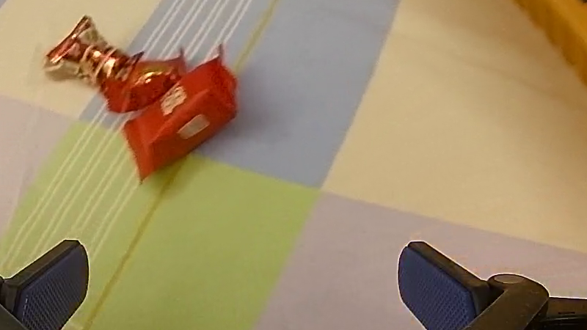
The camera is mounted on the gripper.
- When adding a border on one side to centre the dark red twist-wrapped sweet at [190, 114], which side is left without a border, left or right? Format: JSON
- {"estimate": "right"}
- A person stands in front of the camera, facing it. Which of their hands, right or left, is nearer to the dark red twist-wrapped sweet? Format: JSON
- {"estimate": "right"}
